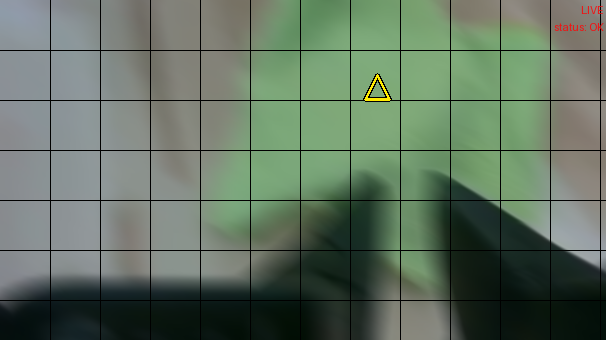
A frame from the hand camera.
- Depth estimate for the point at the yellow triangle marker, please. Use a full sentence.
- Relative to the camera, the point at the yellow triangle marker sits at a depth of 23.7 centimeters.
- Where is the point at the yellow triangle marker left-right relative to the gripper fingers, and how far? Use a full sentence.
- With respect to the gripper tips, the lateral displacement of the point at the yellow triangle marker is 0.4 centimeters left.
